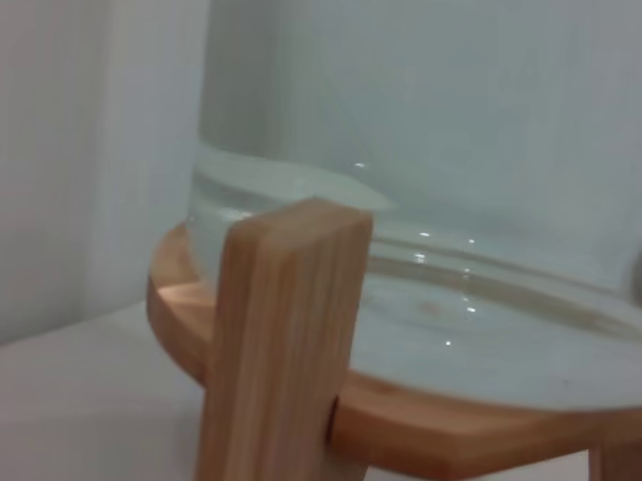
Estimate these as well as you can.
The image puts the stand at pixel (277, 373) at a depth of 16.3 centimetres.
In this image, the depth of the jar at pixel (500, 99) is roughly 20.7 centimetres.
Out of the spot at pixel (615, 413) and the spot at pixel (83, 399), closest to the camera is the spot at pixel (615, 413).
